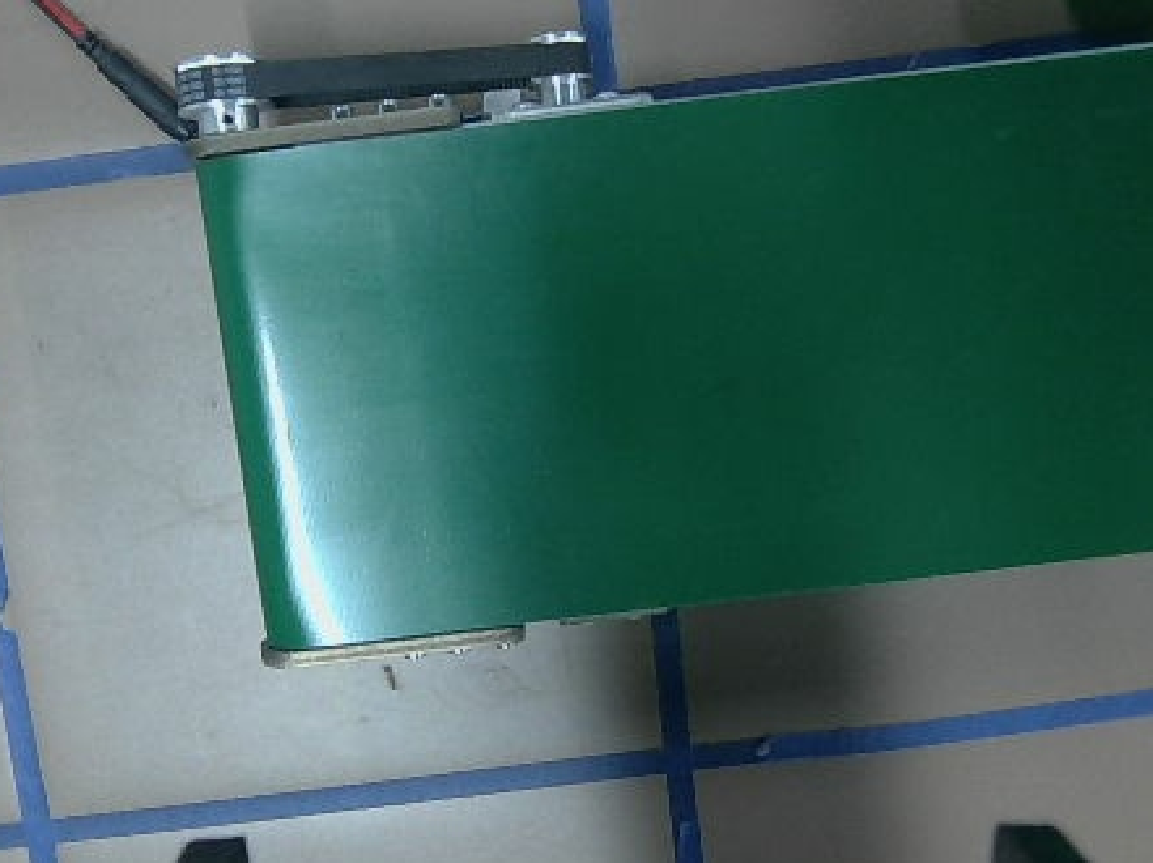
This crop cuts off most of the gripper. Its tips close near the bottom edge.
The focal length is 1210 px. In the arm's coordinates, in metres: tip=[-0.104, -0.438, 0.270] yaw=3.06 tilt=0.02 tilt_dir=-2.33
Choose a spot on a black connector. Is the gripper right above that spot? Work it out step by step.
Black connector: at (152, 98)
Where the gripper would land: (556, 547)
Offset right in the image ~ -0.131 m
Offset up in the image ~ 0.146 m
Image right, in the arm's axes = (cos(yaw), sin(yaw)) = (cos(3.06), sin(3.06)) = (-0.997, 0.082)
Image up, in the arm's axes = (-sin(yaw), cos(yaw)) = (-0.082, -0.997)
Move = offset right * image right + offset up * image up = -0.131 * (-0.997, 0.082) + 0.146 * (-0.082, -0.997) = (0.119, -0.156) m
New position = tip + move = (-0.104, -0.438) + (0.119, -0.156) = (0.015, -0.594) m
Distance to move = sqrt(0.119**2 + (-0.156)**2) = 0.196 m
Lined up (within 0.02 m)? 0.196 >= 0.02, so no
